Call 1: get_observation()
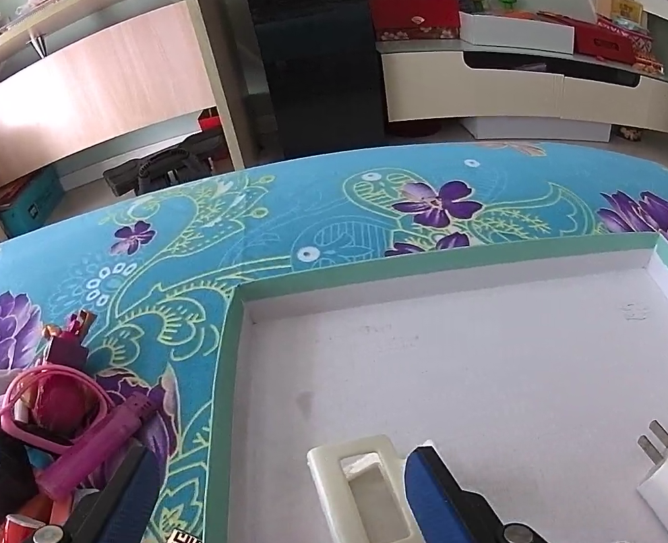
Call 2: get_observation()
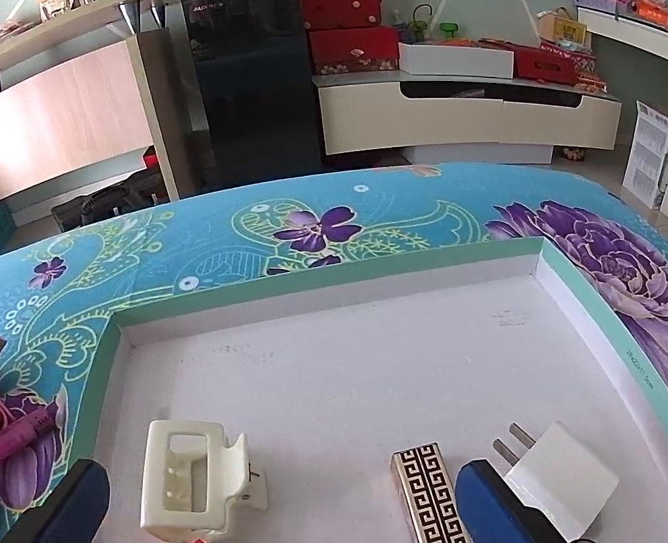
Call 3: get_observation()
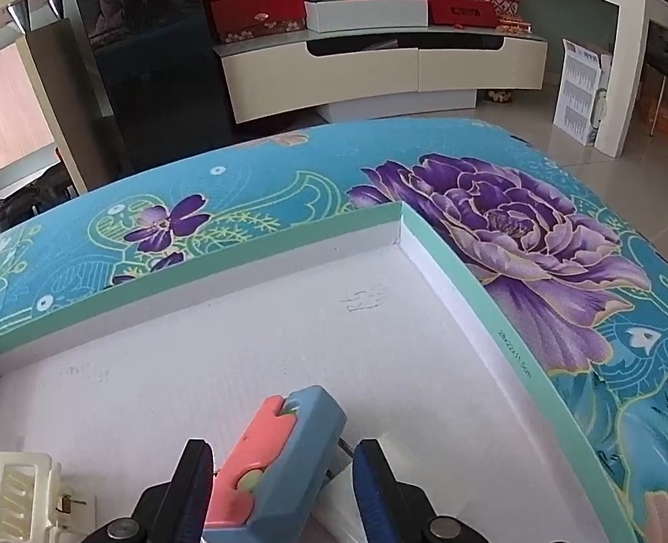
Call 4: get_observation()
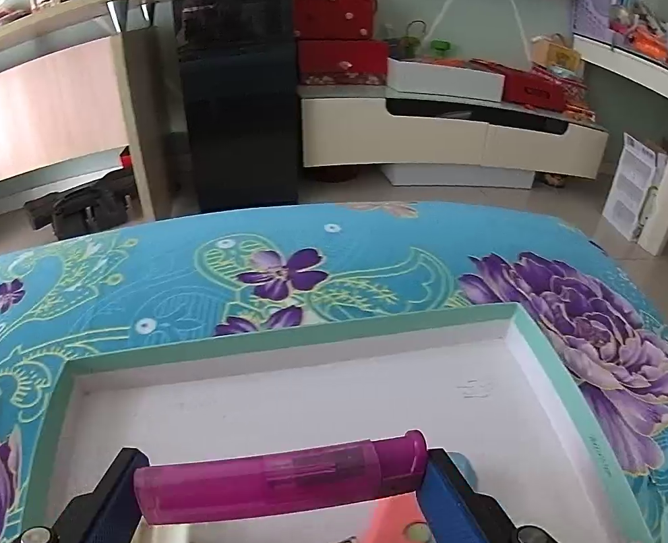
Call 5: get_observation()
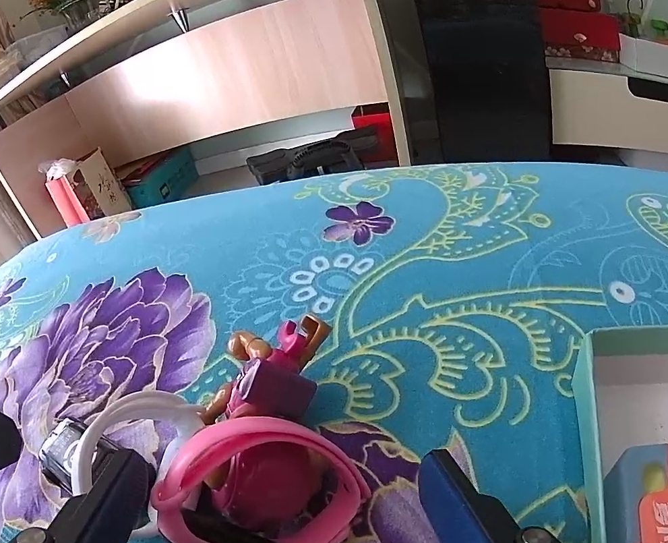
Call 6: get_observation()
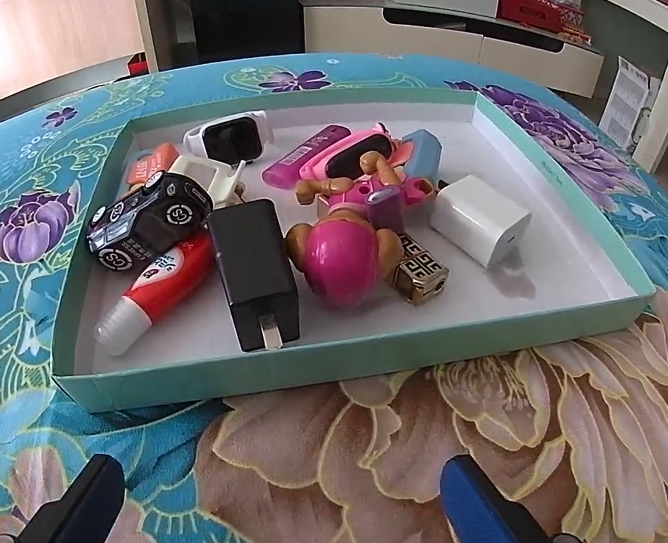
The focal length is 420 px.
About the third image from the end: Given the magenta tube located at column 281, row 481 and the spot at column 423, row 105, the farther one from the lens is the spot at column 423, row 105.
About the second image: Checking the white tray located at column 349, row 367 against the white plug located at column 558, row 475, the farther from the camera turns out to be the white tray.
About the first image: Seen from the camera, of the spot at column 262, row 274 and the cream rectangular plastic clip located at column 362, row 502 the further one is the spot at column 262, row 274.
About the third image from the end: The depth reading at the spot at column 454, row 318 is 25.2 centimetres.
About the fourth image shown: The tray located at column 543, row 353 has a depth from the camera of 23.1 centimetres.
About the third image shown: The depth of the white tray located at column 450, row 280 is 21.6 centimetres.
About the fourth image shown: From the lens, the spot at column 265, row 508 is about 9.4 centimetres away.
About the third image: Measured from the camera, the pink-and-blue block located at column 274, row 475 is 12.1 centimetres away.
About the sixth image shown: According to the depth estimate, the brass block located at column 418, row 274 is 18.5 centimetres from the camera.
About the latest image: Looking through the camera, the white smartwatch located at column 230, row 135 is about 26.0 centimetres away.
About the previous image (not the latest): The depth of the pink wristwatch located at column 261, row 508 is 11.2 centimetres.
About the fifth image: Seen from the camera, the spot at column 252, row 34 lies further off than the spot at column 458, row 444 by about 100.3 centimetres.
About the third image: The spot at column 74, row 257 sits 27.4 centimetres from the camera.
